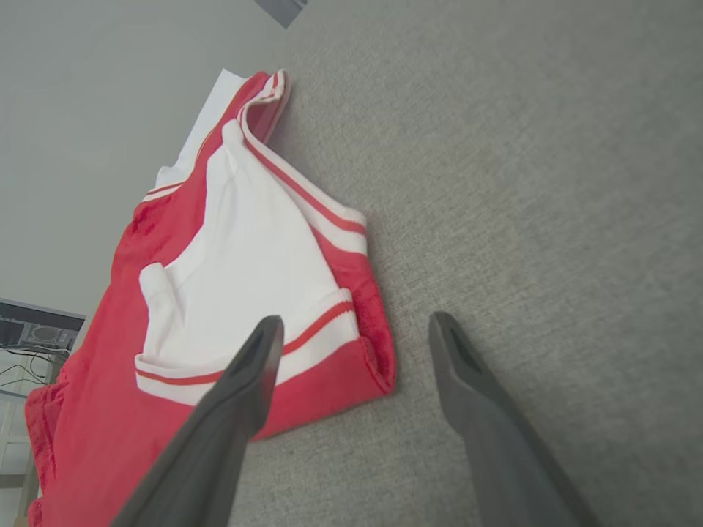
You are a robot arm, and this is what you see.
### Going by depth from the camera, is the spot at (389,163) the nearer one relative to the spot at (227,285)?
yes

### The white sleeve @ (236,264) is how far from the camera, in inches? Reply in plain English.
Estimated at 6.2 inches.

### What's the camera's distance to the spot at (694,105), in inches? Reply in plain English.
2.8 inches, roughly.

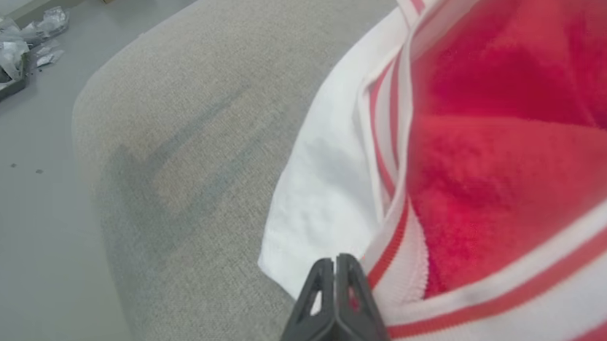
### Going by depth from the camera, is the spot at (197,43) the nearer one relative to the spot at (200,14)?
yes

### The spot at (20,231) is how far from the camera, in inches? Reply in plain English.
Estimated at 32.9 inches.

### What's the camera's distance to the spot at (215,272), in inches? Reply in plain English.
6.1 inches, roughly.

